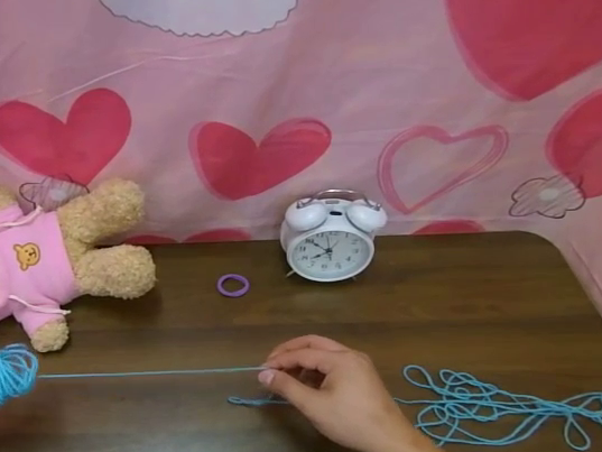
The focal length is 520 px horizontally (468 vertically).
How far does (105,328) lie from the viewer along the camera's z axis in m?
0.604

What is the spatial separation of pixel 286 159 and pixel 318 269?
0.167 metres

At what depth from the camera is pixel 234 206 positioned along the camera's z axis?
64.7cm

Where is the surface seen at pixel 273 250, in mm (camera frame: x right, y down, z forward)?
(-38, 37, 725)

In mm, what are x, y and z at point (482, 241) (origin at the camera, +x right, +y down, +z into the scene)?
(248, 27, 808)

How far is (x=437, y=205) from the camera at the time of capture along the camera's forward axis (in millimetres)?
741

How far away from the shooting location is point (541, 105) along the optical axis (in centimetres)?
63.4

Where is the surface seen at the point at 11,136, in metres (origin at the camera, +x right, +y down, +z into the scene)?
(-0.307, -0.110, 0.518)

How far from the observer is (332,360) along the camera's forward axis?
0.473 meters

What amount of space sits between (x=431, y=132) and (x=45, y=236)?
456mm

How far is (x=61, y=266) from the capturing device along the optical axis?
1.875ft

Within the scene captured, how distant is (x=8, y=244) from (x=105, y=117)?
206 millimetres

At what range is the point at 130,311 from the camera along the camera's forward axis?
62.8cm

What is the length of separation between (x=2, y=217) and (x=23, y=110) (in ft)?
0.540

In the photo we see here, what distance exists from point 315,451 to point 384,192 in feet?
1.152

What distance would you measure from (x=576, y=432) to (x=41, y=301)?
23.76 inches

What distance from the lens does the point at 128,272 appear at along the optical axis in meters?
0.538

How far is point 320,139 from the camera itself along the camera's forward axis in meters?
0.595
